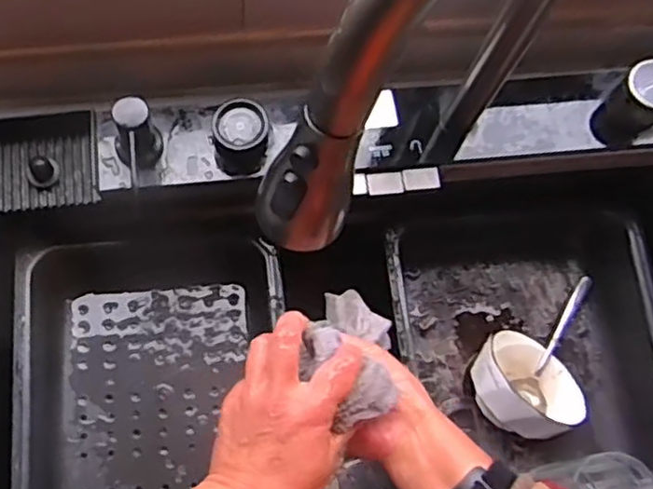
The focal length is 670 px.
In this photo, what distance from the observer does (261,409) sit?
399 mm

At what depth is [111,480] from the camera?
63.0 cm

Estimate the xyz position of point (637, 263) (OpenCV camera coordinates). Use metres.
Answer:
(0.301, 0.021, 0.704)

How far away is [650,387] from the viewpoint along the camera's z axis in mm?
678

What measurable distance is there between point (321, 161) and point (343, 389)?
16.6cm

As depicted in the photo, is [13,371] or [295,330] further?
[13,371]

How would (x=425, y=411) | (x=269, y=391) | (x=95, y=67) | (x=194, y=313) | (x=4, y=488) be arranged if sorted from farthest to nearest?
(x=194, y=313) > (x=95, y=67) > (x=4, y=488) > (x=425, y=411) > (x=269, y=391)

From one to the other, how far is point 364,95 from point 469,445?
0.27m

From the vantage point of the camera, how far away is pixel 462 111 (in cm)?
58.7

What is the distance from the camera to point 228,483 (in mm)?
389

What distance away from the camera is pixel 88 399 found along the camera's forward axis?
65.3 cm

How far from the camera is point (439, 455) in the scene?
0.44 meters

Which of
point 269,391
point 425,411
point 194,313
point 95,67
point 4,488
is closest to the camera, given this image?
point 269,391

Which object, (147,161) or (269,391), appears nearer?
(269,391)

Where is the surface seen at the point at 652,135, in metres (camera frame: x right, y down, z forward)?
(0.280, -0.093, 0.637)

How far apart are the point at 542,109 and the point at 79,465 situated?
1.805 ft

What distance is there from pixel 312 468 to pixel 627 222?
458 millimetres

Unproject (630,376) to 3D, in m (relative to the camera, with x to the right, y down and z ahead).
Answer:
(0.299, 0.135, 0.707)

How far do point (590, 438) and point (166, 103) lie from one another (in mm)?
541

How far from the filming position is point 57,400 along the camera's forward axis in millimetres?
627

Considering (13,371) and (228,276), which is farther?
(228,276)

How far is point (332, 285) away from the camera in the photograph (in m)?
0.81

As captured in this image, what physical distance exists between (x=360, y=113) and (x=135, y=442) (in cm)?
48.7
